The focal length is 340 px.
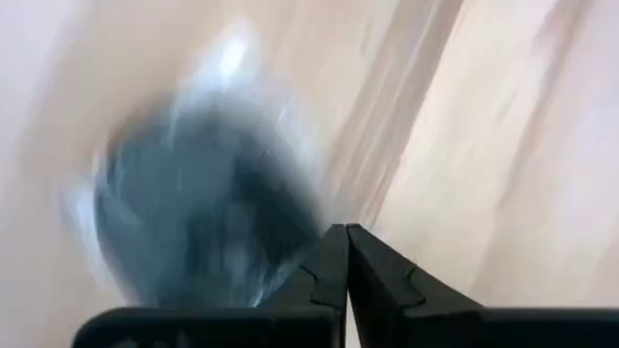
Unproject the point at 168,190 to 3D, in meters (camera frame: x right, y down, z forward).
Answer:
(-0.051, 0.006, 0.122)

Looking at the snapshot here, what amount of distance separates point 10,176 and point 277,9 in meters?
0.118

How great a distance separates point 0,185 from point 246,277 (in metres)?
0.099

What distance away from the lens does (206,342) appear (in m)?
0.035

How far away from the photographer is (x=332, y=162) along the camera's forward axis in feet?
0.406

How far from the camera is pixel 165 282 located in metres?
0.123

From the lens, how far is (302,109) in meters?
0.122

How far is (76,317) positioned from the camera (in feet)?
0.419

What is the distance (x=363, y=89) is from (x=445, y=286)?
81 mm

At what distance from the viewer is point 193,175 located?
12.2cm

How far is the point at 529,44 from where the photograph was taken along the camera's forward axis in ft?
0.412

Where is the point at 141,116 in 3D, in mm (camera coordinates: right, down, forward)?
(-61, -21, 123)

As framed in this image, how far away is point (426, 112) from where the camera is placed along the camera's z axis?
126mm

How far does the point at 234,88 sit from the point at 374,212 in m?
0.068

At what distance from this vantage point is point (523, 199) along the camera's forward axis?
126mm

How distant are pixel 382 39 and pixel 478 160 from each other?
0.058m

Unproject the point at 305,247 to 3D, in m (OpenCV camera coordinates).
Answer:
(-0.001, 0.027, 0.123)

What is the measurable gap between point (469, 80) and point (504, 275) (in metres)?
0.075
